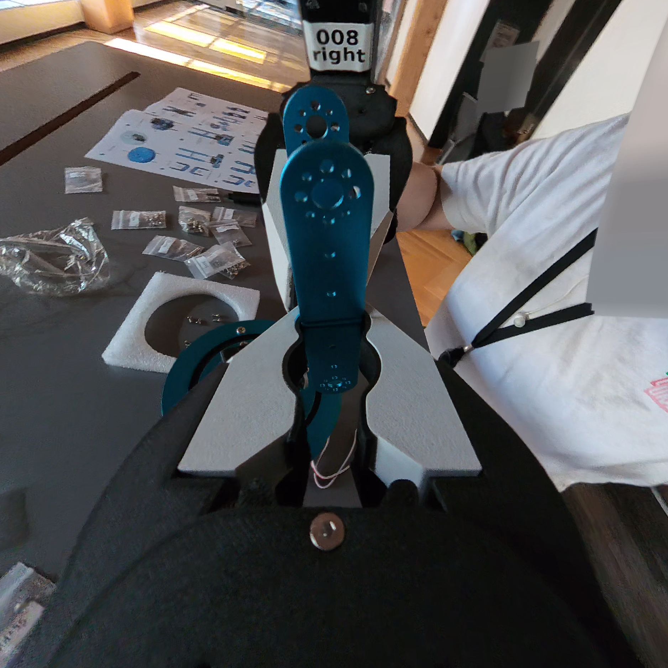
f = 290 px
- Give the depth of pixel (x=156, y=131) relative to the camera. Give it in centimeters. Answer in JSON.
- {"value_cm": 52.0}
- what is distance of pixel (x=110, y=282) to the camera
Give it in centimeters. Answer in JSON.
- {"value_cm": 31.7}
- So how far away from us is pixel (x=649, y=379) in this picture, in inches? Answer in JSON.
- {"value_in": 9.4}
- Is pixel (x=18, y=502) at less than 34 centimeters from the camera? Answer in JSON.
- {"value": true}
